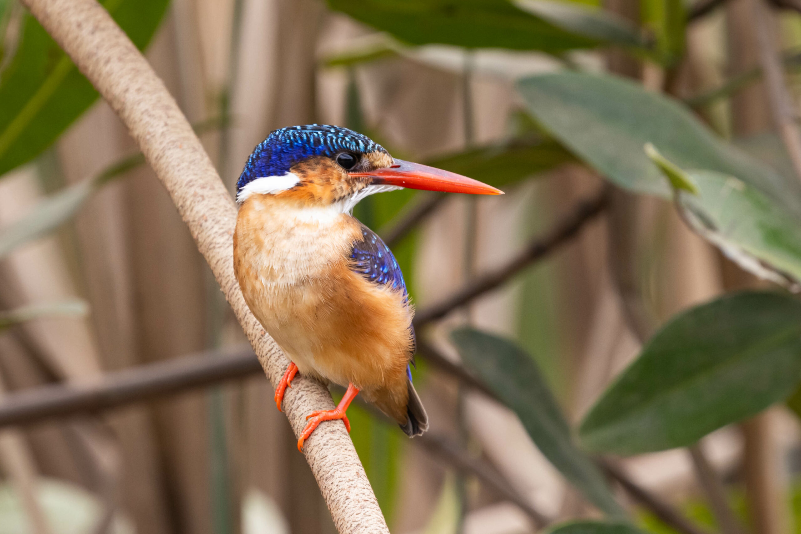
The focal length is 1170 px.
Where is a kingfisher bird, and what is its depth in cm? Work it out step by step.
Position in the image: (332, 266)
Edges: (303, 126), (349, 429)
Size in pixels = √((349 - 303)² + (429 - 126)²) = 306 px
Physical size ≈ 7.9 cm
Depth = focal length · physical size / size in pixels = 1170 · 7.9 / 306 = 30.2 cm
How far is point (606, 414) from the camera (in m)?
0.374
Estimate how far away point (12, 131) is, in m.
0.398
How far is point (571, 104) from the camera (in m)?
0.394
